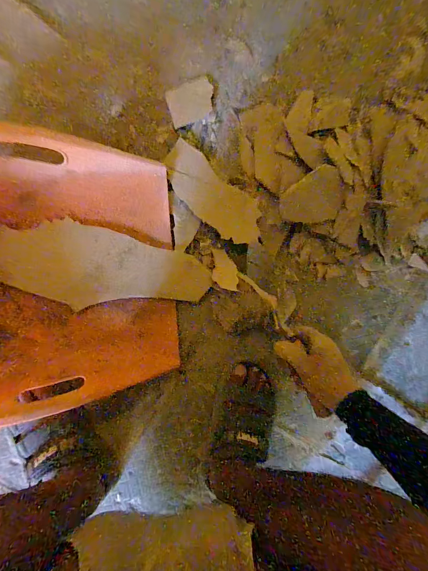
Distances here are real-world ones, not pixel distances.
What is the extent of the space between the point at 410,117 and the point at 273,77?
0.273m

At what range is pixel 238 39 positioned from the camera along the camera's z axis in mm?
518

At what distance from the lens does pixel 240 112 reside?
0.520 meters

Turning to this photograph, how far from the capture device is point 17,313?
460 millimetres

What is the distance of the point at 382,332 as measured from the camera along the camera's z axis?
1.966 feet

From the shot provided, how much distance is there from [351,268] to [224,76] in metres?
0.427

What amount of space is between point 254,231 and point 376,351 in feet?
1.187

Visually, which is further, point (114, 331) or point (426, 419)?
point (426, 419)

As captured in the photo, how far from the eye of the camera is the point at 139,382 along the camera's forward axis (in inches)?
20.35

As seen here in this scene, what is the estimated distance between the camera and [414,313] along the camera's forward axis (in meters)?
0.598

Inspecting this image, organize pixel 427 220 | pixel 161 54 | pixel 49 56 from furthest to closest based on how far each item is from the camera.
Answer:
1. pixel 427 220
2. pixel 161 54
3. pixel 49 56

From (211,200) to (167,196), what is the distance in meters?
0.077

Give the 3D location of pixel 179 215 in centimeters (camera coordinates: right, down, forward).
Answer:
(-6.0, -12.3, 50.9)

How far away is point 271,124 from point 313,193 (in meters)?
0.145

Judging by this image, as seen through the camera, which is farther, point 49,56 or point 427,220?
point 427,220

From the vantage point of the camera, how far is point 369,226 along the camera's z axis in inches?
21.70

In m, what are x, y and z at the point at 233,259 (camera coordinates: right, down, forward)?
(0.036, -0.047, 0.518)

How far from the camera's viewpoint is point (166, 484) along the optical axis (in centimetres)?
53.8

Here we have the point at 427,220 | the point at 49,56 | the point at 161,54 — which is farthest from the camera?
the point at 427,220

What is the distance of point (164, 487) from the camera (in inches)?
21.18

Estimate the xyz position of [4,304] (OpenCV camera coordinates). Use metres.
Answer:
(-0.324, 0.030, 0.448)

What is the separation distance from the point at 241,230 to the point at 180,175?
14.1cm

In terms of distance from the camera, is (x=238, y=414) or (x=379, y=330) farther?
(x=379, y=330)
